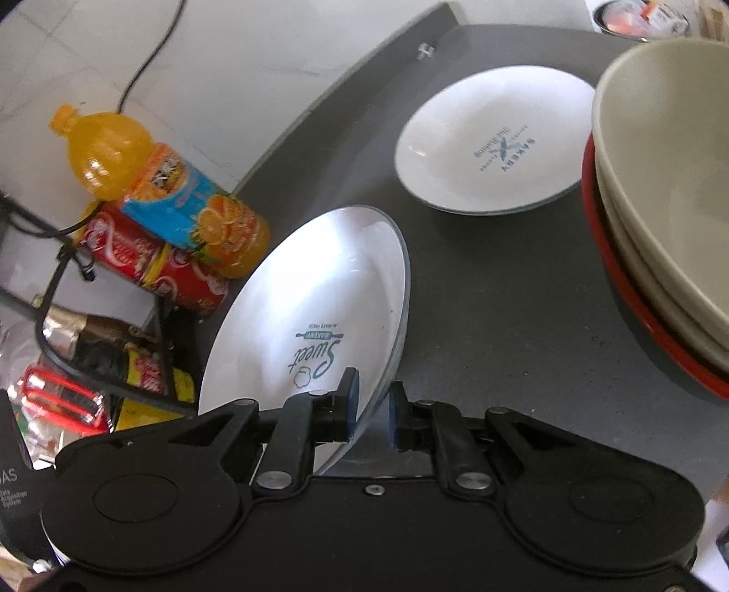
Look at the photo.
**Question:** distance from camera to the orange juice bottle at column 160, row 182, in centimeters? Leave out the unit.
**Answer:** 25.0

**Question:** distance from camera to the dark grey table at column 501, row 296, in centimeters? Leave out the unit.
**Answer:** 19.4

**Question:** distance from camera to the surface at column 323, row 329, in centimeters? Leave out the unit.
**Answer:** 19.7

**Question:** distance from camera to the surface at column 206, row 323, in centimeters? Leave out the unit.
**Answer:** 37.6

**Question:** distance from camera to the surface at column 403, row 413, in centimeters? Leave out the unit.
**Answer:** 9.7

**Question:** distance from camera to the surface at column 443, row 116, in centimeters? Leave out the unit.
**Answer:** 26.4

